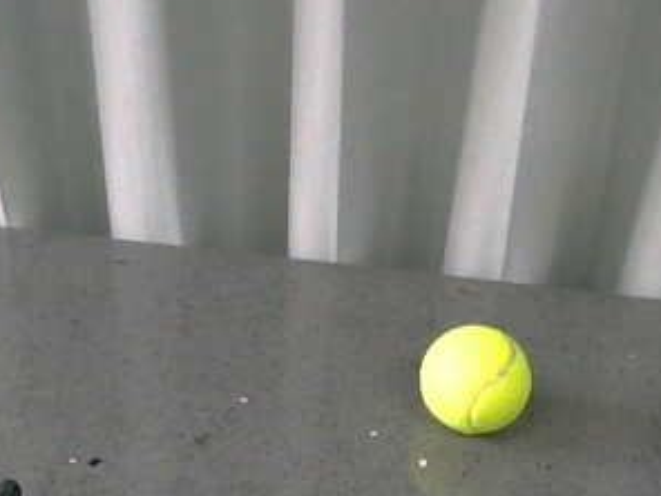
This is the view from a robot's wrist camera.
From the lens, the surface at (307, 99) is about 70 centimeters away.
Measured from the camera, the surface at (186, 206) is 76 centimeters away.
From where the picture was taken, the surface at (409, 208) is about 73 centimeters away.
